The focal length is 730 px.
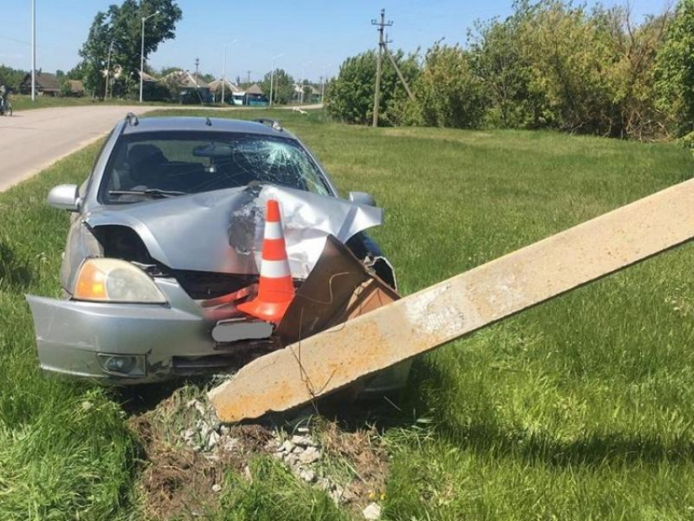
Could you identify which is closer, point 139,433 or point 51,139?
point 139,433

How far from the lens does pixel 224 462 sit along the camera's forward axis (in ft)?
10.1

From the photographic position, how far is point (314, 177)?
513 centimetres

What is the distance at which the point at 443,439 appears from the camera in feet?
11.1

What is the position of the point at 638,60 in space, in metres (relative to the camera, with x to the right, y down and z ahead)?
(12.20, -8.40, 30.55)

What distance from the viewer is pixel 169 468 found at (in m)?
3.05

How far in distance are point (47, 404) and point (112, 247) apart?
89cm

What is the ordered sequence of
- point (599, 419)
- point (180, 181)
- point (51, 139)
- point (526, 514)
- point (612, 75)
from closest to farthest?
point (526, 514) < point (599, 419) < point (180, 181) < point (51, 139) < point (612, 75)

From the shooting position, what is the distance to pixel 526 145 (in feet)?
85.4

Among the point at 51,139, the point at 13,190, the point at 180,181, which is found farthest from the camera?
the point at 51,139

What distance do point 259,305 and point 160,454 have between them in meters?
0.81

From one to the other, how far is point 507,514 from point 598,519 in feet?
1.16

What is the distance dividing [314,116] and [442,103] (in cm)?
1763

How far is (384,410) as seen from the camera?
369cm

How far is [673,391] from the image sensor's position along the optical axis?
162 inches

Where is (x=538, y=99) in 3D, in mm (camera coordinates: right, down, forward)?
(10338, -8707, 39344)

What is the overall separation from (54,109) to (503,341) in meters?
44.9

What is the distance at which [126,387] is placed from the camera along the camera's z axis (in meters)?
3.65

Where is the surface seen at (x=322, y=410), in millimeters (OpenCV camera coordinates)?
(-119, 714, 3473)

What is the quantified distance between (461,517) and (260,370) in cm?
100

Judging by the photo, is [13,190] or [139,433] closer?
[139,433]

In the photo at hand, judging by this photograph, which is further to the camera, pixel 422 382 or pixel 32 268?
pixel 32 268

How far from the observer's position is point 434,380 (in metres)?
4.11
